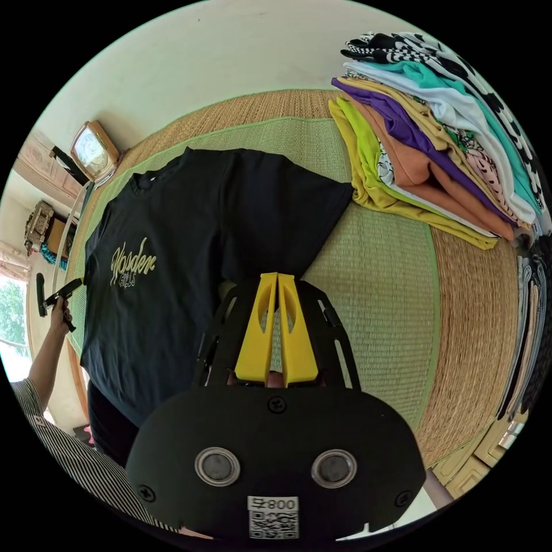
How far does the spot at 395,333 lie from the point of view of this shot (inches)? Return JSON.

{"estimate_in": 5.9}

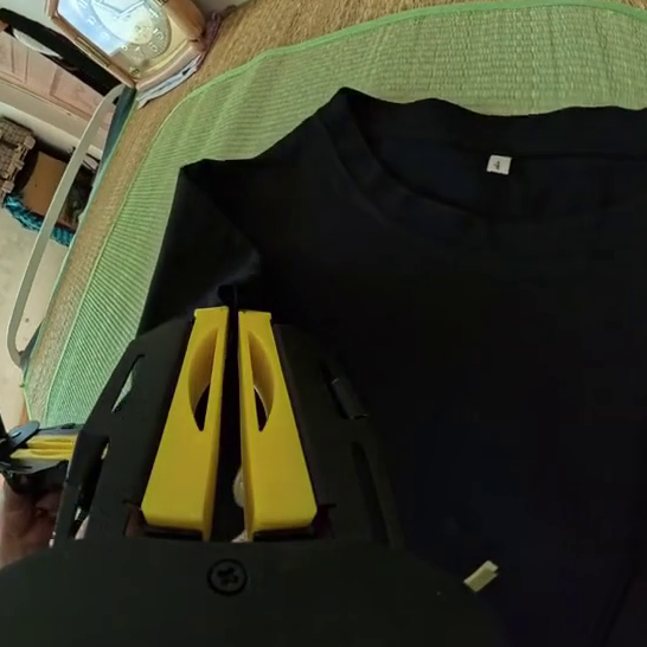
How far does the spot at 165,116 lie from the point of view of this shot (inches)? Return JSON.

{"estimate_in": 18.7}

